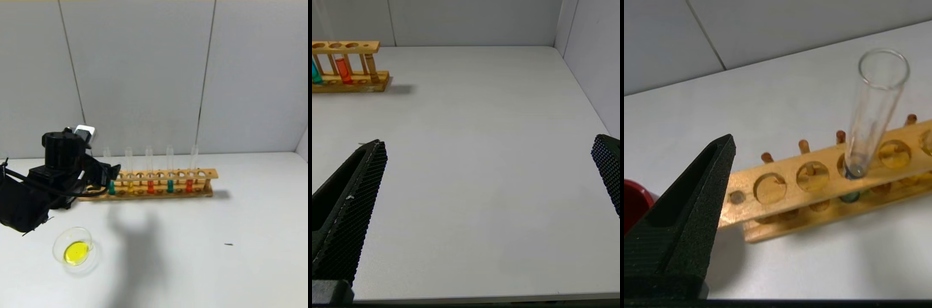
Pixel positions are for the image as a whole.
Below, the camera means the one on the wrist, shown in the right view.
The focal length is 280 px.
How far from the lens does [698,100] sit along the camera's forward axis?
0.359 m

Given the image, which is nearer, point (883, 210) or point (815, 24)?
point (883, 210)

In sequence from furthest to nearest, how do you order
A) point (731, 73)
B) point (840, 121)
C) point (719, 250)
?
point (731, 73), point (840, 121), point (719, 250)

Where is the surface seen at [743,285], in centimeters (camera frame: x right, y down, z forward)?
(-3.0, 11.8, 25.5)

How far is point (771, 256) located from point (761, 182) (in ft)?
0.316

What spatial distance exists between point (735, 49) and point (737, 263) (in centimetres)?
24.2

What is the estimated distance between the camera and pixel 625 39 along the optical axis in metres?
0.316

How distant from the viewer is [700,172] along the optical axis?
0.099 m

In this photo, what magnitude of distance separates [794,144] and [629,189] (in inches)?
6.12

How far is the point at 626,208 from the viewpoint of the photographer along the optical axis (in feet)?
0.812

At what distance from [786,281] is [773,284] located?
0.012m

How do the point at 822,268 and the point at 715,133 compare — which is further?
the point at 715,133

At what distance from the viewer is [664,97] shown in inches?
14.68

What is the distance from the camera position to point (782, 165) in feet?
0.648

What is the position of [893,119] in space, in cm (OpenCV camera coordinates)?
(12.8, -3.8, 29.0)

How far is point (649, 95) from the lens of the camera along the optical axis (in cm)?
38.0

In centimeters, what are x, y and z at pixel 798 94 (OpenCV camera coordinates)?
(2.5, -7.2, 33.1)

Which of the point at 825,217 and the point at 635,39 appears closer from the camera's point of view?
the point at 825,217

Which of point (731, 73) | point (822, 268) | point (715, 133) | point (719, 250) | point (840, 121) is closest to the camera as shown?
point (822, 268)

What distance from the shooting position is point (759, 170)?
0.654 feet

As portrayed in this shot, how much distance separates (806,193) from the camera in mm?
186

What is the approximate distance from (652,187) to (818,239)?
188 millimetres

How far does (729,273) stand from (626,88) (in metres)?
0.268
